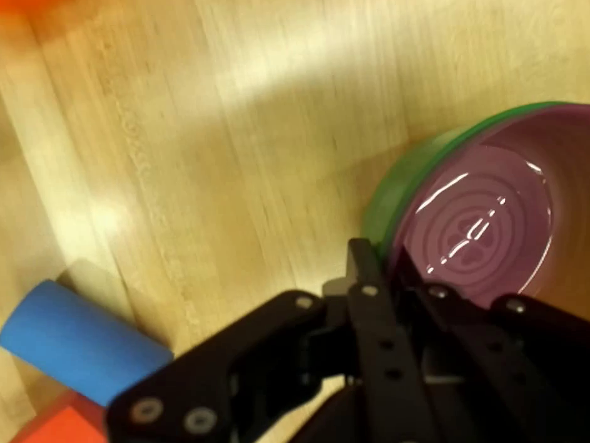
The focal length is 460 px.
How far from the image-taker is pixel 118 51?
0.712ft

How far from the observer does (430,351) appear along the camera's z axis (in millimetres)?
116

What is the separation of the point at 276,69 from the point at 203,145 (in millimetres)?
51

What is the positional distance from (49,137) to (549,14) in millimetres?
242

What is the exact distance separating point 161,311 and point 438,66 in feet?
0.625

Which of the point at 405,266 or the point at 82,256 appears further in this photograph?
the point at 82,256

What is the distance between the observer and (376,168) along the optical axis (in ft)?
0.737

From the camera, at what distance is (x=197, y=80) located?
218mm

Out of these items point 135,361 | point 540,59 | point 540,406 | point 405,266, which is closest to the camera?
point 540,406

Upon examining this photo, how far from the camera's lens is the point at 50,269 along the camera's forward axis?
254mm

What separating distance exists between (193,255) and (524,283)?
0.164m

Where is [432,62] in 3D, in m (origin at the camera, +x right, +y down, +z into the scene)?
(0.063, -0.073, 0.210)

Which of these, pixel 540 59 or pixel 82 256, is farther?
pixel 82 256

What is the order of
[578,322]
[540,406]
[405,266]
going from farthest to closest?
1. [405,266]
2. [578,322]
3. [540,406]

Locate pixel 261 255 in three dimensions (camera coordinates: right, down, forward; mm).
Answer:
(-17, 18, 241)

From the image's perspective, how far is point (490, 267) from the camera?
0.212 m

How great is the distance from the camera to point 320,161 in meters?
0.225

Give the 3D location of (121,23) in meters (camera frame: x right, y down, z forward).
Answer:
(-0.081, -0.092, 0.214)

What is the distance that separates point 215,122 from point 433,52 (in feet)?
0.350

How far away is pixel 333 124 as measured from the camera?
0.220 m

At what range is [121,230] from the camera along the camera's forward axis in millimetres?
243

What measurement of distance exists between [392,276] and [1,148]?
20.8 cm

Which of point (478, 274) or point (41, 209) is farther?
point (41, 209)
